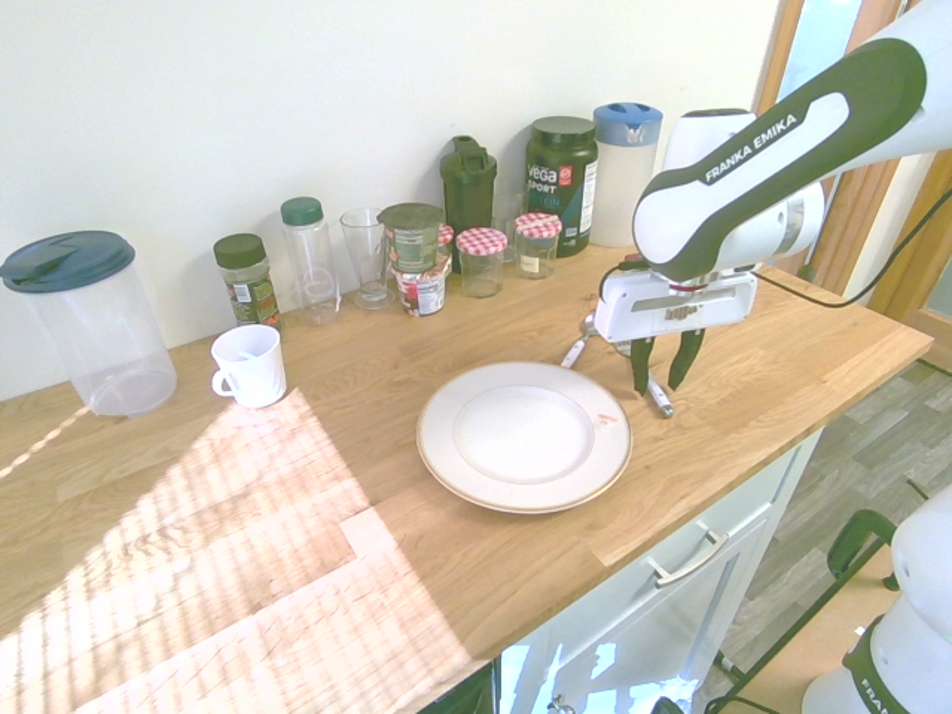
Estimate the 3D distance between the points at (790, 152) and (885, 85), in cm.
6.5
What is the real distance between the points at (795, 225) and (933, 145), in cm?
14.8
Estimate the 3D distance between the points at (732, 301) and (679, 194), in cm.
26.3
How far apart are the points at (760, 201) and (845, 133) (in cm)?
7.1
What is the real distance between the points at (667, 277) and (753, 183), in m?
0.121
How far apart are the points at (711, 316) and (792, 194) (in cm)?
29.8
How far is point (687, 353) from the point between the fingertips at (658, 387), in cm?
6.3
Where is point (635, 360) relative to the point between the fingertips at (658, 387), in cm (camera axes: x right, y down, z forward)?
-4.1, -3.6, -4.1
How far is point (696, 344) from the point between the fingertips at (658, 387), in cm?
7.8
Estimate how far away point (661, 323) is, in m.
0.693
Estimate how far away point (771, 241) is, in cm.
51.6
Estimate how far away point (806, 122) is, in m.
0.390
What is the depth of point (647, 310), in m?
0.678
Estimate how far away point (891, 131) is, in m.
0.359
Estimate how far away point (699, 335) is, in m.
0.727
